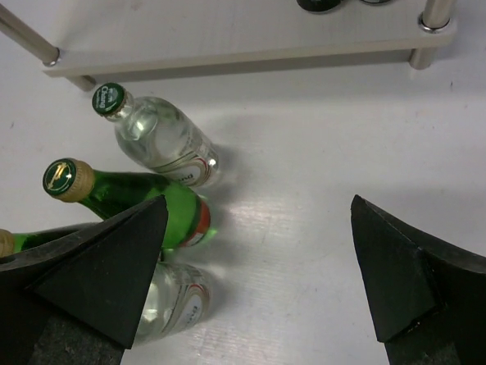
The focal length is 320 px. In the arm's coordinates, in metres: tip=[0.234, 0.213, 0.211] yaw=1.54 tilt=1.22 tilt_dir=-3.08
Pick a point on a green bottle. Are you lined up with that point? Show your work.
Green bottle: pixel (70, 180)
Where the gripper would land, going straight down: (314, 246)
Error right in the picture ≈ -0.126 m
Error up in the picture ≈ 0.025 m
Picture right, in the arm's axes = (cos(yaw), sin(yaw)) = (cos(1.54), sin(1.54)) = (0.031, 1.000)
Picture up, in the arm's axes = (-sin(yaw), cos(yaw)) = (-1.000, 0.031)
Move = error right × picture right + error up × picture up = -0.126 × (0.031, 1.000) + 0.025 × (-1.000, 0.031) = (-0.029, -0.125) m
Target = tip + move = (0.234, 0.213) + (-0.029, -0.125) = (0.205, 0.088) m
Distance to move = √((-0.029)² + (-0.125)²) = 0.128 m
Lined up (within 0.02 m)? 0.128 ≥ 0.02, so no
